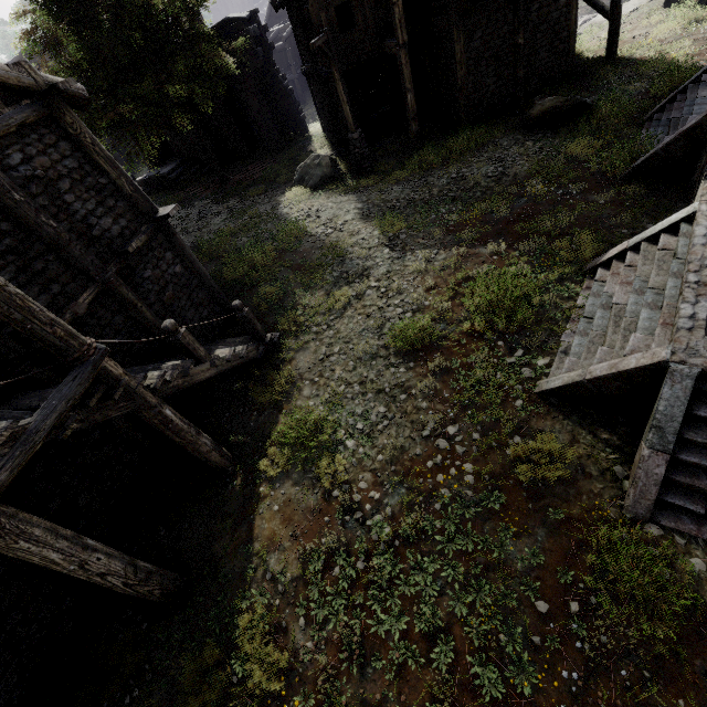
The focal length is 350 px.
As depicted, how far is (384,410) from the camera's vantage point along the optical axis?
763 centimetres

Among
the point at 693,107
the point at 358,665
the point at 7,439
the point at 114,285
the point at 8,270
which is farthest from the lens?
the point at 693,107

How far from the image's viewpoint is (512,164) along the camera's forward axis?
1286 cm

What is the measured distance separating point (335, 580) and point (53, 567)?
394 cm

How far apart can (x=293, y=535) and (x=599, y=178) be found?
12741mm

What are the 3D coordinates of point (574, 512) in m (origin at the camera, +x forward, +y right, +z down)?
(5.36, 3.36, 2.40)

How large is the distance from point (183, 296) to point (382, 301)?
18.5ft

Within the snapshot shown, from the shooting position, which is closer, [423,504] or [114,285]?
[423,504]

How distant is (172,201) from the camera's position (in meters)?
20.7

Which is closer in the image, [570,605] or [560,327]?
[570,605]

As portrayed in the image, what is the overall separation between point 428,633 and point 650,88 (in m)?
18.1

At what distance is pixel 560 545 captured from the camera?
5.15m

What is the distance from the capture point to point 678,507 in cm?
493

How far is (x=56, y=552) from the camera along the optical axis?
466 centimetres

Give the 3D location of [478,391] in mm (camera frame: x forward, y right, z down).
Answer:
(7219, 2560, 778)

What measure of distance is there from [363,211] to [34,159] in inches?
380

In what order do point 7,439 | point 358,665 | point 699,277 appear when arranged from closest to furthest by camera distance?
point 7,439 → point 358,665 → point 699,277

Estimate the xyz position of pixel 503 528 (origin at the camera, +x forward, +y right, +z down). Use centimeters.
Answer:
(548, 232, 271)

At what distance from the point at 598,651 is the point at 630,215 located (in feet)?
31.5

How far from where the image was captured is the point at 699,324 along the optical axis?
4.95 metres

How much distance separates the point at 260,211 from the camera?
1638cm

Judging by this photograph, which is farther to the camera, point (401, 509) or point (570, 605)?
point (401, 509)

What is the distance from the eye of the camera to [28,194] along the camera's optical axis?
22.3 ft
